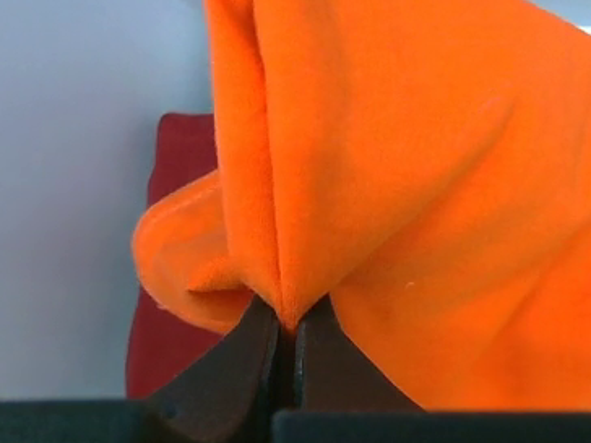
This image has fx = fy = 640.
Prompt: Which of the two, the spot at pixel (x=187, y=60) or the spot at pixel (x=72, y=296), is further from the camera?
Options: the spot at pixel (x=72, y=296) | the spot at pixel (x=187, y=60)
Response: the spot at pixel (x=187, y=60)

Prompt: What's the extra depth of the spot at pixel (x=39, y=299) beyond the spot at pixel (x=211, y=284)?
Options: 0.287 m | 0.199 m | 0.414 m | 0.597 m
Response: 0.199 m

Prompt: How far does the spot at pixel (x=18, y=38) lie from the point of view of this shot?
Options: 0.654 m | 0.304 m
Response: 0.304 m

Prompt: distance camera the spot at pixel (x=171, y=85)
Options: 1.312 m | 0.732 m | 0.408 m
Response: 0.408 m

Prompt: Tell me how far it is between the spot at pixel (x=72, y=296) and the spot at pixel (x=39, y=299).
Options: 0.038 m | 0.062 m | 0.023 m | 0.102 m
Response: 0.023 m

